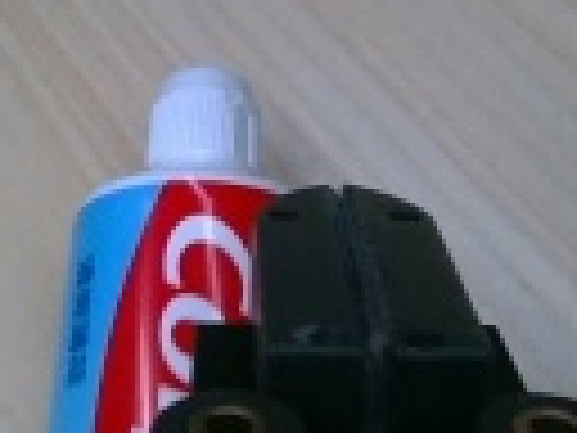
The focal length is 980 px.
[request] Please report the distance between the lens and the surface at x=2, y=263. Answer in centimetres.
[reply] Approx. 17.0cm.
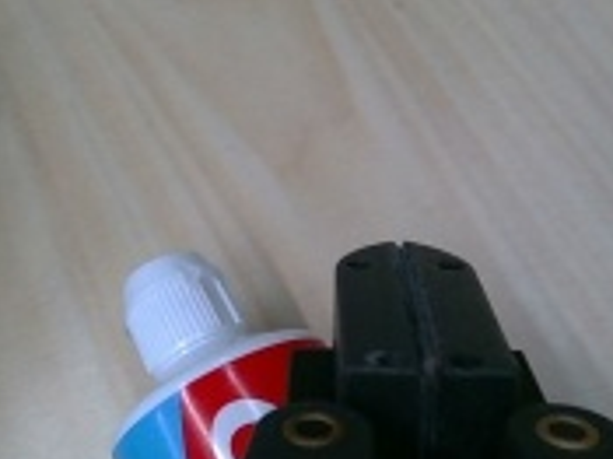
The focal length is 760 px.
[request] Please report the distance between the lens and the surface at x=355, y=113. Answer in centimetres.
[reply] Approx. 16.4cm.
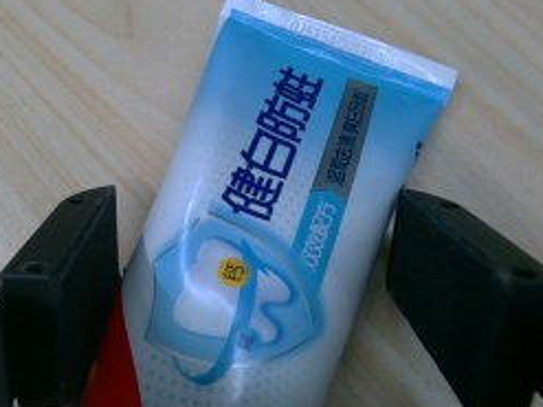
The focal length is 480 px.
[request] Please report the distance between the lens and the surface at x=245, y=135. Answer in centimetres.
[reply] Approx. 10.3cm.
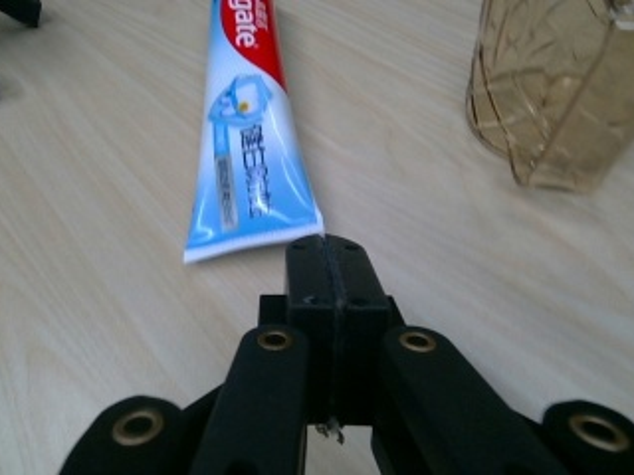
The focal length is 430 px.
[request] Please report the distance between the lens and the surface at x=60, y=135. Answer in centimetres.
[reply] Approx. 23.4cm.
